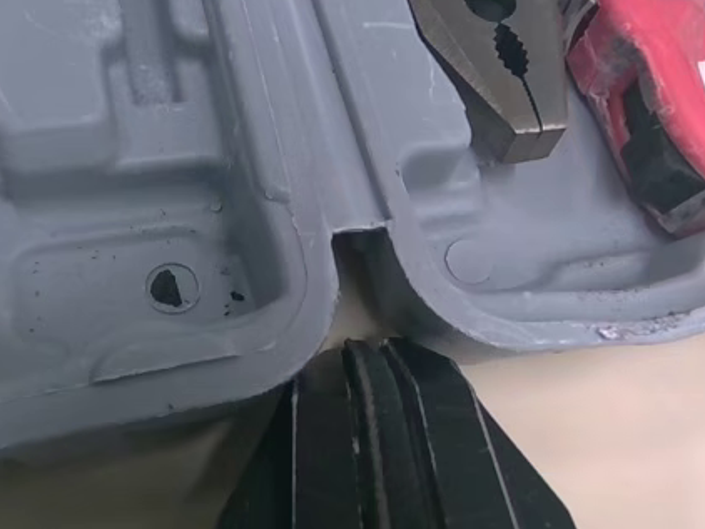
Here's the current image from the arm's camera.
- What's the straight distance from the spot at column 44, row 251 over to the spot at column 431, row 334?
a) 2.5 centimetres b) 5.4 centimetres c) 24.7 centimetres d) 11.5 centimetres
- b
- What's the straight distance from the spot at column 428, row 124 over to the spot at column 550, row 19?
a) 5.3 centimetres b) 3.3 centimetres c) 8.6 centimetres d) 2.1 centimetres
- b
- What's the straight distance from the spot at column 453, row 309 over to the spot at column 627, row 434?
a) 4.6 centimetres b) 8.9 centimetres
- a
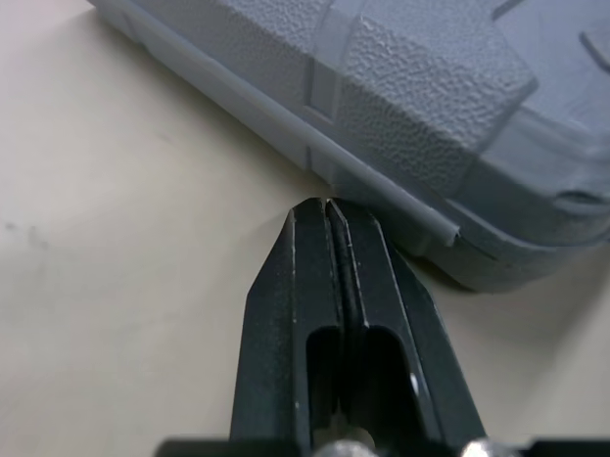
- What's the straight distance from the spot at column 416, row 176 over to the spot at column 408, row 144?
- 0.6 centimetres.
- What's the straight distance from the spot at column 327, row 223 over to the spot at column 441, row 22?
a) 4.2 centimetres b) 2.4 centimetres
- a
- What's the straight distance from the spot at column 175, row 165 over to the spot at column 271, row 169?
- 2.8 centimetres.
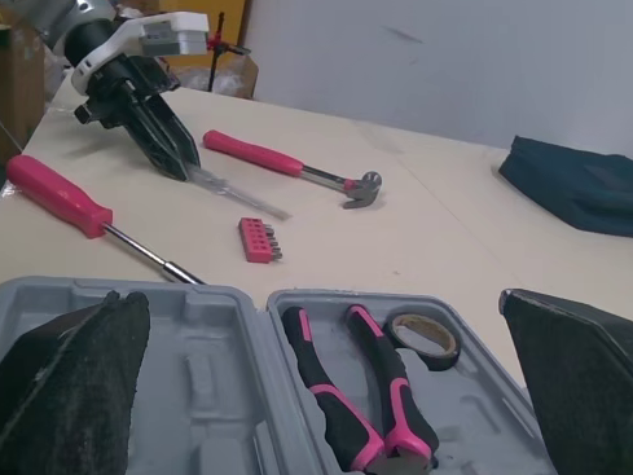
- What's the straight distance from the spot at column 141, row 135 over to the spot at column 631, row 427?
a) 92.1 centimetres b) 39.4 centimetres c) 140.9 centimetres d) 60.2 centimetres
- b
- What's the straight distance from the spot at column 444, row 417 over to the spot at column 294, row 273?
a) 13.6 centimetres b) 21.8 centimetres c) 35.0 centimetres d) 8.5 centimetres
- a
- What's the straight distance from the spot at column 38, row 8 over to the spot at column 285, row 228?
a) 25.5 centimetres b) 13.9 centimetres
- a
